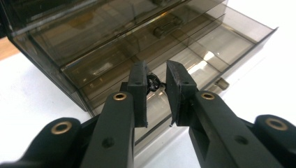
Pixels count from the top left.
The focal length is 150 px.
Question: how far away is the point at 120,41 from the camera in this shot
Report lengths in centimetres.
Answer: approx. 13.7 cm

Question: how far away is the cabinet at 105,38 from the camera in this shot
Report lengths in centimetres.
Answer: approx. 12.7 cm

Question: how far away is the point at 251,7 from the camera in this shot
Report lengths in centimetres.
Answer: approx. 25.2 cm

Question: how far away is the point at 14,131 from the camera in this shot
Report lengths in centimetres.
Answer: approx. 15.9 cm

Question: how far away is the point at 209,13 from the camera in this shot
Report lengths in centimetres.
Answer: approx. 23.4 cm

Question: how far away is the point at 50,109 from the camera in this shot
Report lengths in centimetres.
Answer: approx. 17.1 cm

